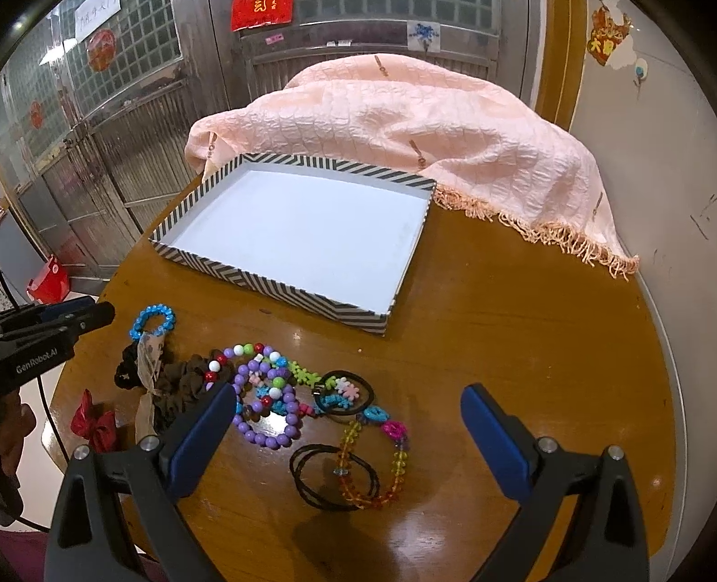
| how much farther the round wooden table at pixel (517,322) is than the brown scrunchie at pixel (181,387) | 6.0 cm |
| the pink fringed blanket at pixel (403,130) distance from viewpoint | 38.2 cm |
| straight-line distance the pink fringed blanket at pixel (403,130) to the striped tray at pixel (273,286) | 32.0 cm |
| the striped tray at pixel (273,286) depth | 24.7 cm |
